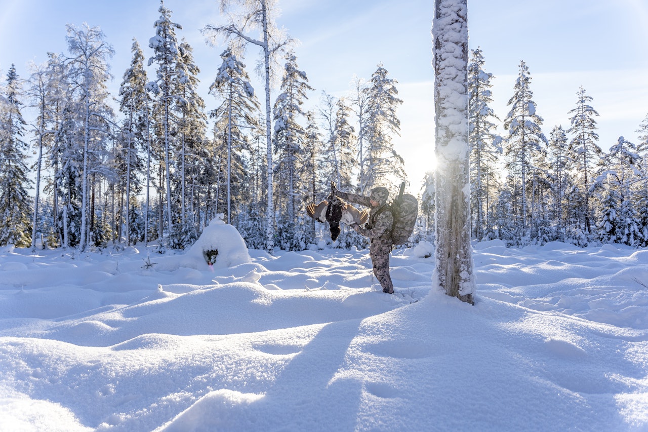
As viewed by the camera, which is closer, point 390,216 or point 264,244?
point 390,216

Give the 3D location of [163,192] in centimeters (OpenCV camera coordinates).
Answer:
(-1421, -210, 2670)

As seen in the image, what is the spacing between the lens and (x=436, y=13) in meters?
3.16

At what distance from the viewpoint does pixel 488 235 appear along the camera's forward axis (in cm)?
1911

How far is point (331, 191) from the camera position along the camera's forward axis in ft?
12.3

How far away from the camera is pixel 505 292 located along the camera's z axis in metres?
4.60

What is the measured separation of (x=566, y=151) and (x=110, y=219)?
61927 mm

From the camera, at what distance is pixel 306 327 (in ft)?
9.20

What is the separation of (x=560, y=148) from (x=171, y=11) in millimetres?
39980

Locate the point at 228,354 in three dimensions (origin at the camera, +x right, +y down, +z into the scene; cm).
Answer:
(-70, 101, 221)

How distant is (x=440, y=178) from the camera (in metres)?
3.14

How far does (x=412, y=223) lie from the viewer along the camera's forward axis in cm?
396

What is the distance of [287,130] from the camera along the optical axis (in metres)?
22.2

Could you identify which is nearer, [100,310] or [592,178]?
[100,310]

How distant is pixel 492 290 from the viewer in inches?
187

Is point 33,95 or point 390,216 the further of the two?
point 33,95

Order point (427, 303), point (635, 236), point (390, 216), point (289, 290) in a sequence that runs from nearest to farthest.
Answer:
point (427, 303) < point (390, 216) < point (289, 290) < point (635, 236)

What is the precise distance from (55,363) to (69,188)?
25.1 m

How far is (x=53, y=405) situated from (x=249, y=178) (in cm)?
3447

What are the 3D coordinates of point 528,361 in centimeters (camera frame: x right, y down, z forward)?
(133, 95, 197)

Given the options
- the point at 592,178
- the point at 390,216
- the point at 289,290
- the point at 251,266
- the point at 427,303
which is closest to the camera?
the point at 427,303

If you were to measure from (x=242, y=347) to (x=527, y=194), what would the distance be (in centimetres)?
3457

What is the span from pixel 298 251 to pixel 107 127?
11520 millimetres
